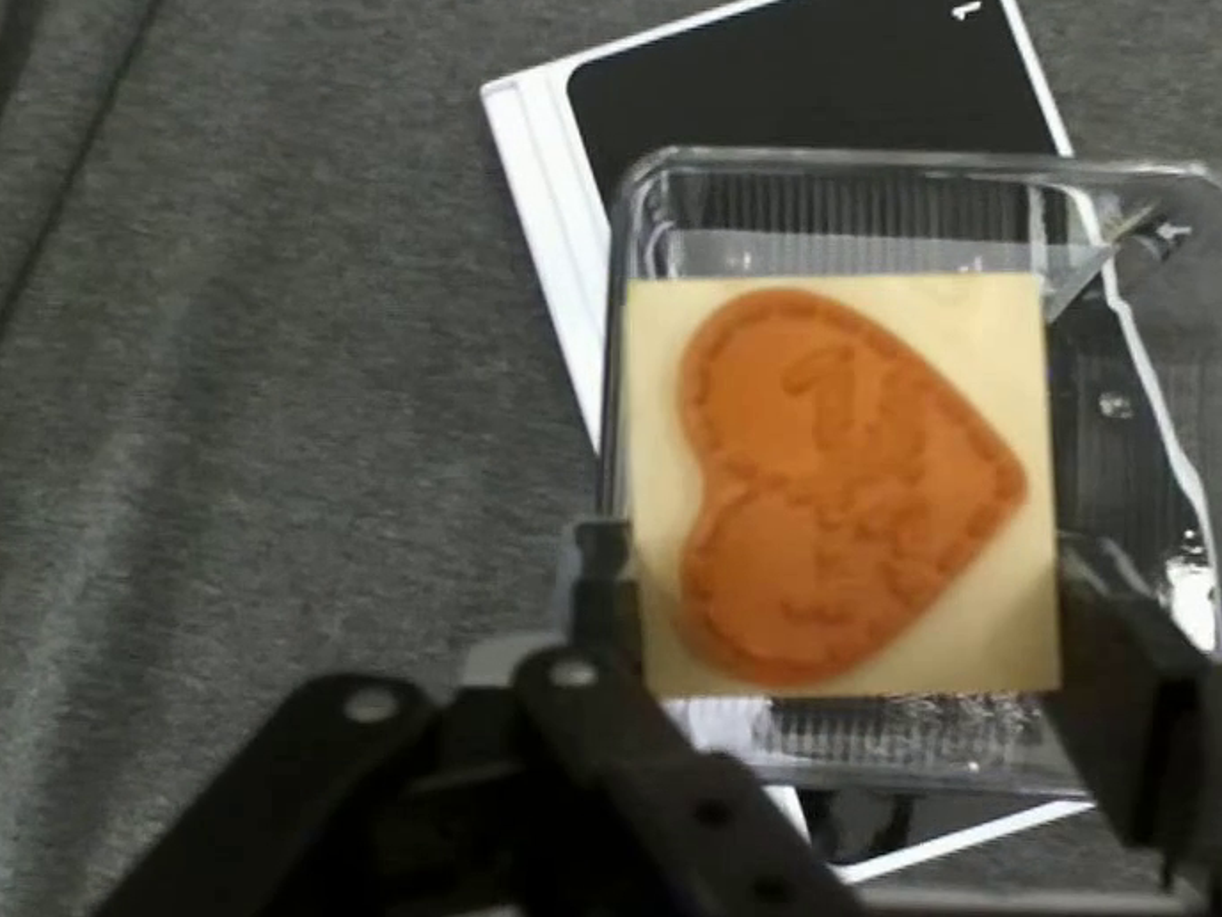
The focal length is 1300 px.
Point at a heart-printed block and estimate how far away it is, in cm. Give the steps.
Location: (862, 473)
Endpoints: (680, 617), (916, 354)
Span in pixels = sqrt((916 - 680)**2 + (617 - 354)**2) = 353 px
True span ~ 4.4 cm
Depth = focal length * true span / span in pixels = 1300 * 4.4 / 353 = 16.2 cm
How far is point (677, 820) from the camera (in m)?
0.095
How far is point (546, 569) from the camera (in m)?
0.297
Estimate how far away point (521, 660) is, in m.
0.132
